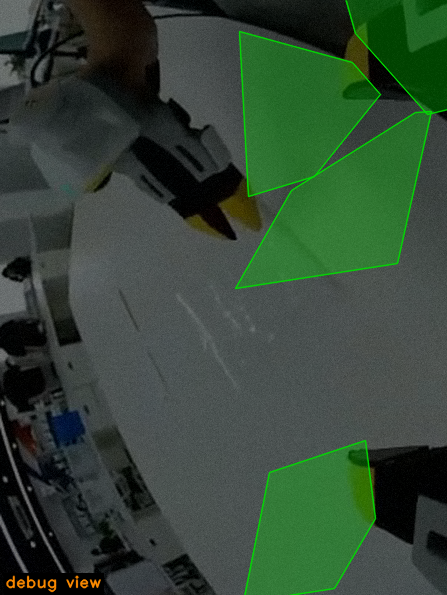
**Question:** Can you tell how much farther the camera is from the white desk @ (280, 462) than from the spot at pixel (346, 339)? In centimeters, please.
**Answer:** 9.8 cm.

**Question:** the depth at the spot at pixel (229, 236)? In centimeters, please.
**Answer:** 27.8 cm.

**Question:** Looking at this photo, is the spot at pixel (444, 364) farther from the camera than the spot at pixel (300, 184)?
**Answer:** Nope.

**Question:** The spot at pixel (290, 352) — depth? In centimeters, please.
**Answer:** 30.7 cm.

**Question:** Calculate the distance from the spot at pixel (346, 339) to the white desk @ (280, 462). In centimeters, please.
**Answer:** 20.1 cm.

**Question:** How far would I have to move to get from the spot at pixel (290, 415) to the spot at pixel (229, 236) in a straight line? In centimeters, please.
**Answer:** 20.3 cm.

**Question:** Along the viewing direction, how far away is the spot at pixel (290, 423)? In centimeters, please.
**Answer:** 32.5 cm.

